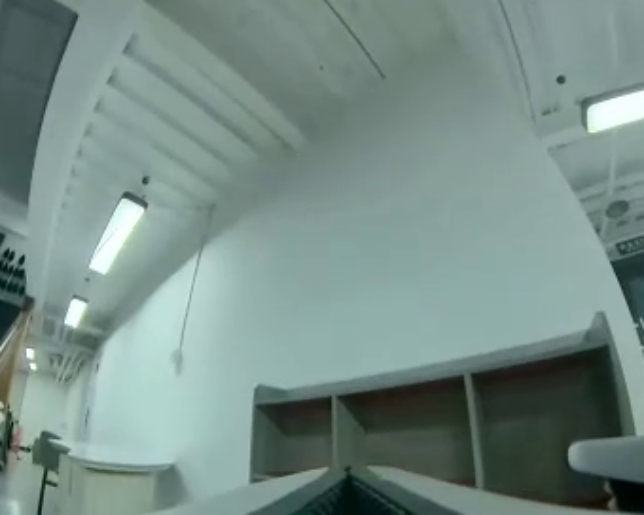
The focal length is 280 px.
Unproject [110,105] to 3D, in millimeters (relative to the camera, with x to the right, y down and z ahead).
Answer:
(-1342, -1058, 1618)

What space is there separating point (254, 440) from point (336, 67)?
1.82 meters

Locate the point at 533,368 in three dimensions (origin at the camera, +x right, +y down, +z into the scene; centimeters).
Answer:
(39.2, 18.5, 42.3)

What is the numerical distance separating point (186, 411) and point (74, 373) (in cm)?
477.6

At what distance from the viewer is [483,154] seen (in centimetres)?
84.9

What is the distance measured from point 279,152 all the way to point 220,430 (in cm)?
167.9

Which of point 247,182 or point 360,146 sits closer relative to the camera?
point 360,146

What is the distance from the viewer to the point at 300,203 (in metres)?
1.40

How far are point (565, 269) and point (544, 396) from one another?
11.44 inches

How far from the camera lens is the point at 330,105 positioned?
171.9cm

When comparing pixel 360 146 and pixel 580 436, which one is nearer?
pixel 580 436

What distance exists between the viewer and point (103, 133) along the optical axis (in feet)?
5.79

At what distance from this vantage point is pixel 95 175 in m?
2.02

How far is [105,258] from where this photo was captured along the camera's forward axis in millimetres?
2220

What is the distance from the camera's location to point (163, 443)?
1.25 m

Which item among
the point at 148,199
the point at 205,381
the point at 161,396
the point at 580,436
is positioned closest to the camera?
the point at 580,436

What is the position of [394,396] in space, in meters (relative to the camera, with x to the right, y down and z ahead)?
(0.170, 0.316, 0.591)

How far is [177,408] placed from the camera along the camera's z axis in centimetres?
131.8

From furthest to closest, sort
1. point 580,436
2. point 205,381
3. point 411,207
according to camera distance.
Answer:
point 205,381
point 411,207
point 580,436

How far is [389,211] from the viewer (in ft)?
3.23

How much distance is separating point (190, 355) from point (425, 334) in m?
1.31

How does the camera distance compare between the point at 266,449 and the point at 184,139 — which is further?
the point at 184,139

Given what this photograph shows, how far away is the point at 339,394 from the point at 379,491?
0.57m
